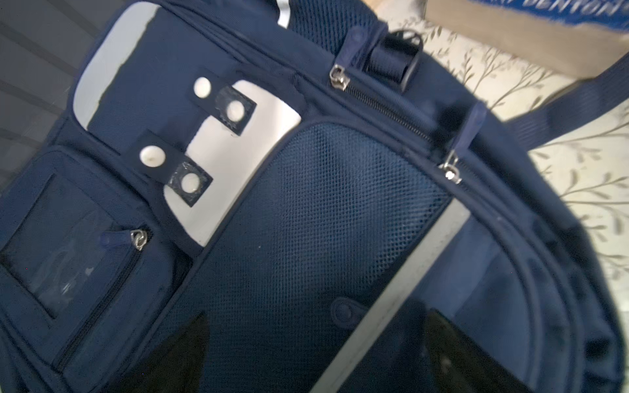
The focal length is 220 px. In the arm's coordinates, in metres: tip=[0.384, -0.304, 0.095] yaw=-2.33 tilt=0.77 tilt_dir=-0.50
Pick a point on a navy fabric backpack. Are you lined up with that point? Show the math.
Navy fabric backpack: pixel (278, 217)
Where the gripper would land, going straight down: (323, 313)
Offset right in the picture ≈ -0.026 m
Offset up in the picture ≈ 0.047 m
Picture right, in the arm's axes = (cos(yaw), sin(yaw)) = (cos(-2.33), sin(-2.33)) = (-0.688, -0.725)
Picture up, in the arm's axes = (-sin(yaw), cos(yaw)) = (0.725, -0.688)
Move = offset right × picture right + offset up × picture up = -0.026 × (-0.688, -0.725) + 0.047 × (0.725, -0.688) = (0.052, -0.013) m
Target = tip + move = (0.384, -0.304) + (0.052, -0.013) = (0.436, -0.317) m
Distance to move = √(0.052² + (-0.013)²) = 0.054 m
Lined up (within 0.02 m)? 0.054 ≥ 0.02, so no
